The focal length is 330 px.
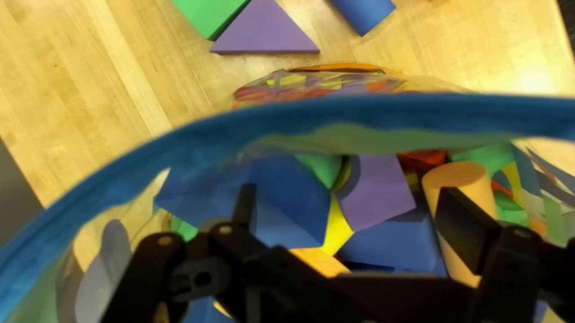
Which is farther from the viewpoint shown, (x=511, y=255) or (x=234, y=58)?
(x=234, y=58)

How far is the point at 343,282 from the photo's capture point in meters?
0.090

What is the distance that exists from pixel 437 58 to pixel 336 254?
0.217 metres

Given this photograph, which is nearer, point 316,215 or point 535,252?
point 535,252

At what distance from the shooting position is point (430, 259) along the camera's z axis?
222 mm

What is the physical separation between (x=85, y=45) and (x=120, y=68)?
1.79 inches

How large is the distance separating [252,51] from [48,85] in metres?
0.246

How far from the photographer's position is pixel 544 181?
0.626ft

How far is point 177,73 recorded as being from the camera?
357 millimetres

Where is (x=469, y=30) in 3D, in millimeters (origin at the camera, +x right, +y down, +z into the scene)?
(174, -125, 315)

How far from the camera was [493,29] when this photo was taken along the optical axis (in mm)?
312

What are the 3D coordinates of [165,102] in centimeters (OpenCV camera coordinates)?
(-13.5, -6.6, 36.5)

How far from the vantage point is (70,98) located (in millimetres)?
377

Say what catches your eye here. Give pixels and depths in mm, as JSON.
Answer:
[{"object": "purple triangular block", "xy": [265, 31], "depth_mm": 300}, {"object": "wooden counter", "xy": [68, 89], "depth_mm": 375}, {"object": "orange cylinder", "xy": [456, 177], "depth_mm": 201}, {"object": "purple building block", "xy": [379, 193], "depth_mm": 177}]

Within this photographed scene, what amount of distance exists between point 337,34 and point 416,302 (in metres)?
0.294

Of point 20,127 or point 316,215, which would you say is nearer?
point 316,215

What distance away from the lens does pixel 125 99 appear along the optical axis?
14.56 inches

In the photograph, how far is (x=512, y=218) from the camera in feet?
0.744
